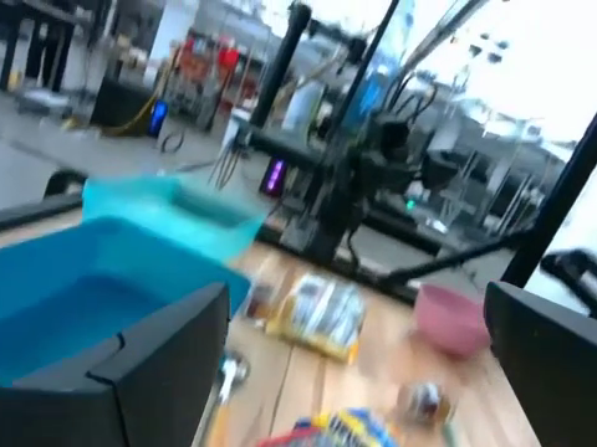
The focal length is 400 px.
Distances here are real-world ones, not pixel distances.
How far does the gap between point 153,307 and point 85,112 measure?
196.03 inches

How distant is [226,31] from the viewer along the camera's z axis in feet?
15.410

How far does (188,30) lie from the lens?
4.742m

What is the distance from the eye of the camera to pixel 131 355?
2.62 inches

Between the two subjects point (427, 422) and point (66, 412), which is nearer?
point (66, 412)

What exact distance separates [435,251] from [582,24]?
3.999 metres

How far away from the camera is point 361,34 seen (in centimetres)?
122.3

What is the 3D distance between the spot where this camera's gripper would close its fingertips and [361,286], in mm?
681

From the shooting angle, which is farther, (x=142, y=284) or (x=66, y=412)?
(x=142, y=284)

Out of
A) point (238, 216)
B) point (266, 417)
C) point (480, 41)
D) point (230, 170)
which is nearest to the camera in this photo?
point (266, 417)

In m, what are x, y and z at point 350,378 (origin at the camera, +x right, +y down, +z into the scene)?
(0.062, 0.184, 0.473)

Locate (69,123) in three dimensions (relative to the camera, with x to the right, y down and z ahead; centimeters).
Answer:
(-245.1, -107.3, 446.4)

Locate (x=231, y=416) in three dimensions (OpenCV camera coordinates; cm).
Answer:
(-5.8, 16.9, 35.2)

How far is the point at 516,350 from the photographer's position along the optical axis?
8.9 cm

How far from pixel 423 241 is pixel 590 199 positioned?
11.181ft

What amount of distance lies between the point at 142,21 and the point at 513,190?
4.567 m

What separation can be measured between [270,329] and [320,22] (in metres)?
1.049

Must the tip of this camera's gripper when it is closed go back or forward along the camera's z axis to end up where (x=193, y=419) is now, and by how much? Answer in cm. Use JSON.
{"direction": "back", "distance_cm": 2.3}

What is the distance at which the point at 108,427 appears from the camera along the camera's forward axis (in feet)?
0.189

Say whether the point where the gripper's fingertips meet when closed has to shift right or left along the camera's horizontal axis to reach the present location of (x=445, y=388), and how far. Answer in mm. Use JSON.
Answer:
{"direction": "right", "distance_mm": 185}

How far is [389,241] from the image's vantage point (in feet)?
4.149

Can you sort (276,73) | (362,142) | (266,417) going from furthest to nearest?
(276,73) > (362,142) > (266,417)

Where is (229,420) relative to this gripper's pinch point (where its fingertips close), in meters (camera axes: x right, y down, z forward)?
(-0.076, 0.149, 0.238)

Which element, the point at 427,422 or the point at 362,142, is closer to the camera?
the point at 427,422

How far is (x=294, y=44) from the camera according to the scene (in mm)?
1243

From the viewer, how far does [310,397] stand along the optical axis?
1.356 ft

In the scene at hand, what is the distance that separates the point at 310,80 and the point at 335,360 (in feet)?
3.589
